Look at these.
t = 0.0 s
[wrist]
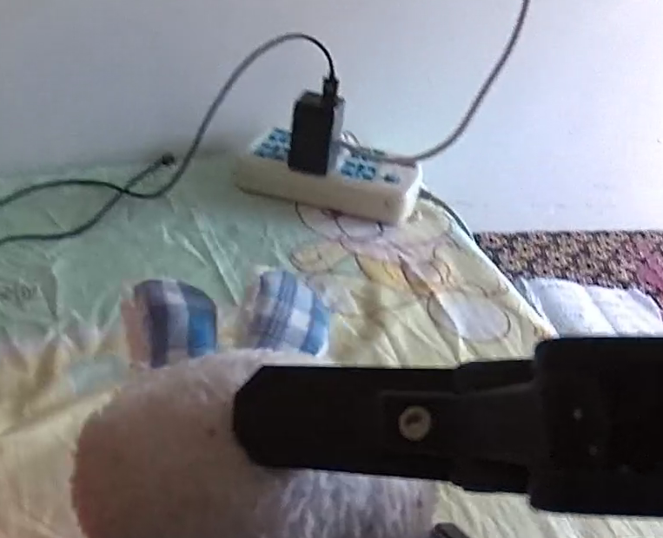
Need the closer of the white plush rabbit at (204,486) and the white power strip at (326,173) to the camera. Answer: white plush rabbit
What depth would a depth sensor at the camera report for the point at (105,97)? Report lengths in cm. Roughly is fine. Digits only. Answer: 57
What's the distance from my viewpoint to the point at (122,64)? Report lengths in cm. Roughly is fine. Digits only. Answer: 56
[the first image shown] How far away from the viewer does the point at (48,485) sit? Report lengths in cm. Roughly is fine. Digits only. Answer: 30
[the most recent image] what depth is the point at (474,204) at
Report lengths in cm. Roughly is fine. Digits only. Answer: 84
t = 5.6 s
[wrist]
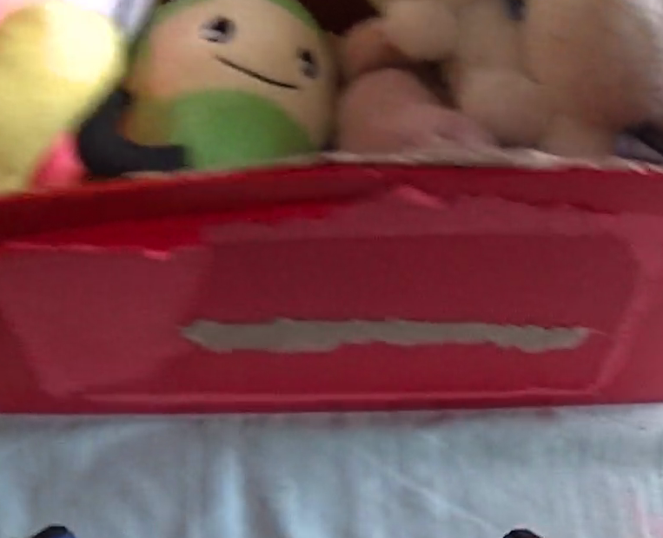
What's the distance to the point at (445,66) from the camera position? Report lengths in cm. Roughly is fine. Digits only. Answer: 21
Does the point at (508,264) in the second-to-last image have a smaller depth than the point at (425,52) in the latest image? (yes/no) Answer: No
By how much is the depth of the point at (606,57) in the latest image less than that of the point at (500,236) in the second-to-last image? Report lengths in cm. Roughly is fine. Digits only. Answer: 72
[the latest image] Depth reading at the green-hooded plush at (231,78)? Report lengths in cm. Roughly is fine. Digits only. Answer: 19
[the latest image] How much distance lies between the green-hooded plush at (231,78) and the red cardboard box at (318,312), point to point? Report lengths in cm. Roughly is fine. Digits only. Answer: 8
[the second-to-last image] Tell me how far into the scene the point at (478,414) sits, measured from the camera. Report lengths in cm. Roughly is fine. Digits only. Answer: 8
